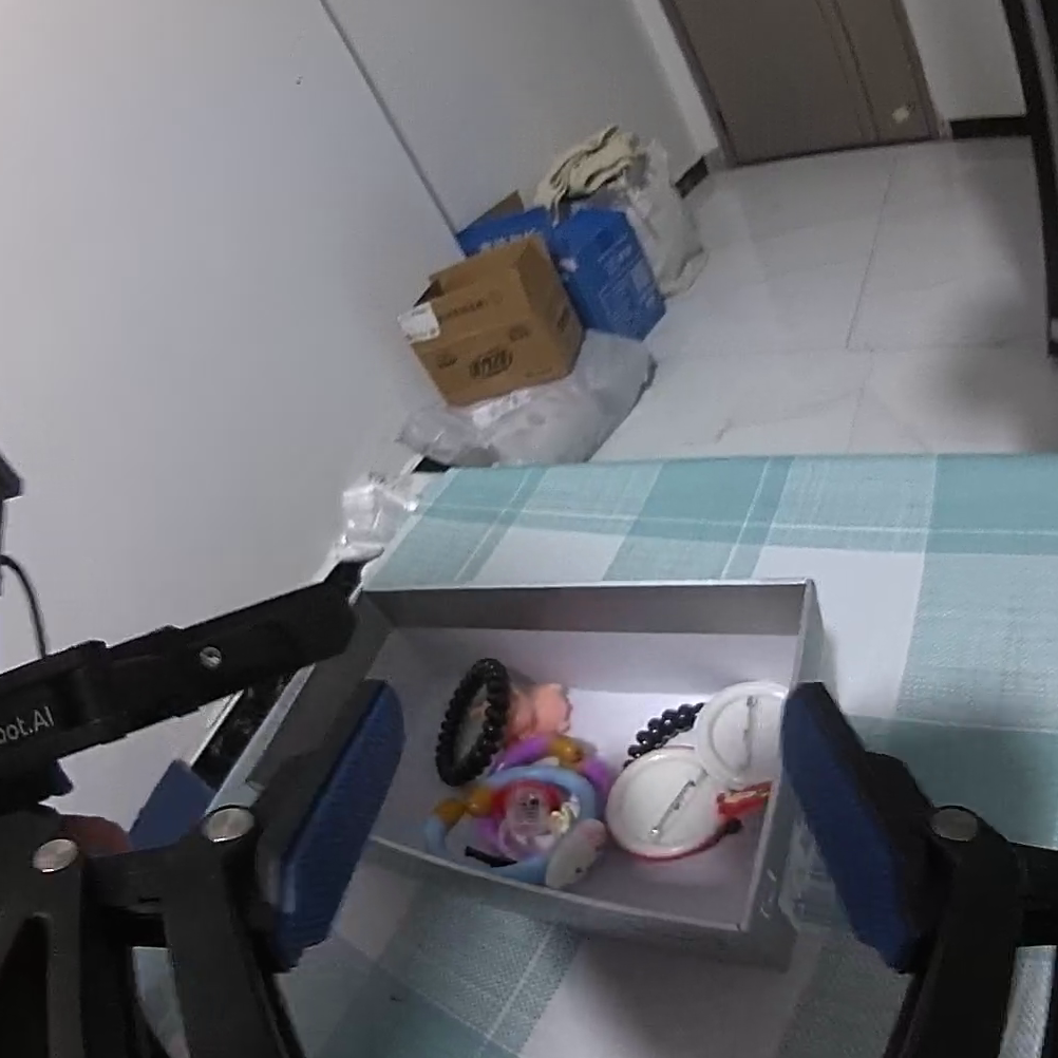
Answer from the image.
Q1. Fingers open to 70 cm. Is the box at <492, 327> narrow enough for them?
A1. yes

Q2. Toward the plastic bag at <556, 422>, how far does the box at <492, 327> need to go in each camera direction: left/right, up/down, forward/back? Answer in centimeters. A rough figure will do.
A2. 11 cm to the right, 17 cm down, 1 cm back

